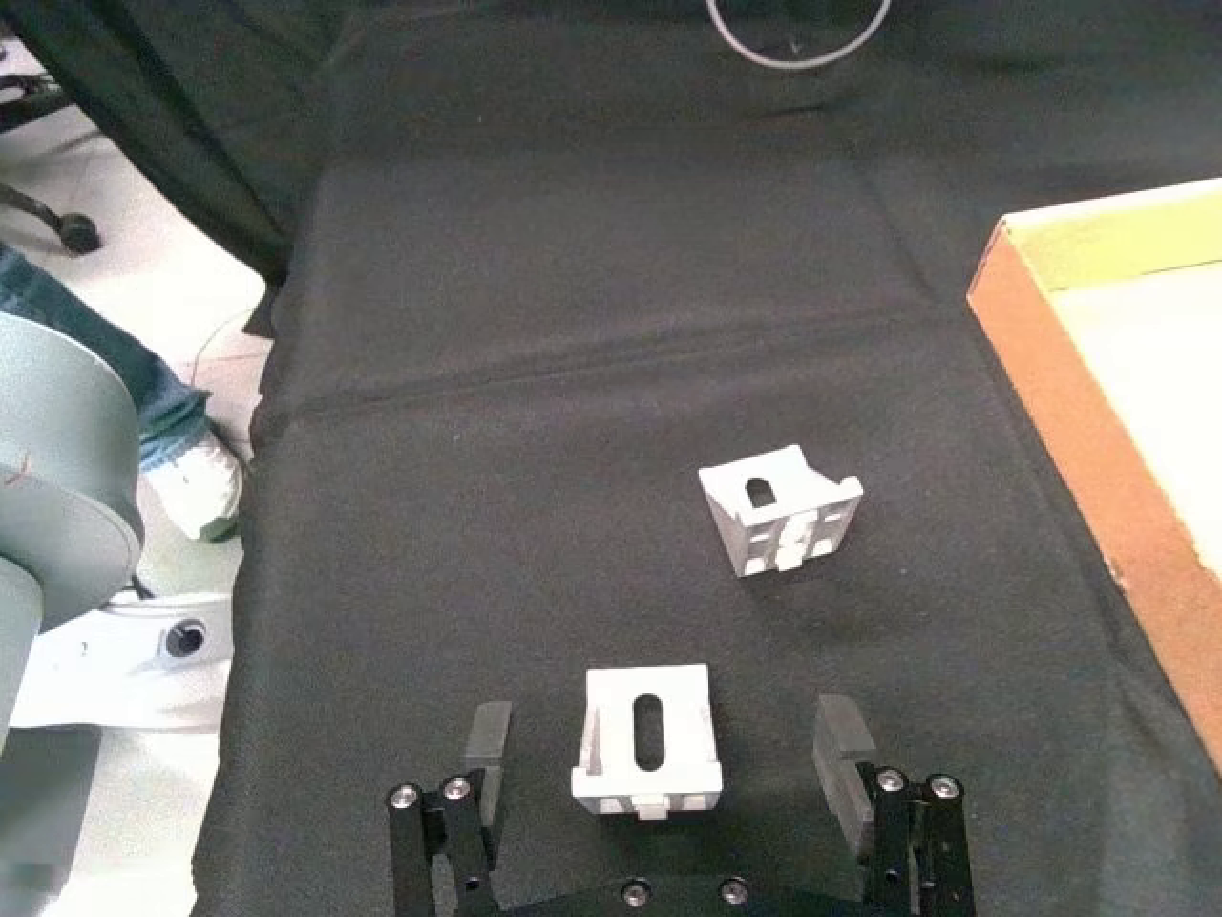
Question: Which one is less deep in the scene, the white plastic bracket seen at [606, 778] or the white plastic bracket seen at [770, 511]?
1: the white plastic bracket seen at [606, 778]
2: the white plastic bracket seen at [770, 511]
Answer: 1: the white plastic bracket seen at [606, 778]

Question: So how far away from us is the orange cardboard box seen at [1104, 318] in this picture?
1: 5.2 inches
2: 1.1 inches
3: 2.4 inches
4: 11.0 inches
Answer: 4: 11.0 inches

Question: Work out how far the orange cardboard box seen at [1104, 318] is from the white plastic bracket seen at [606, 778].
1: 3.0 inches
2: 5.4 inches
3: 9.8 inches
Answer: 3: 9.8 inches

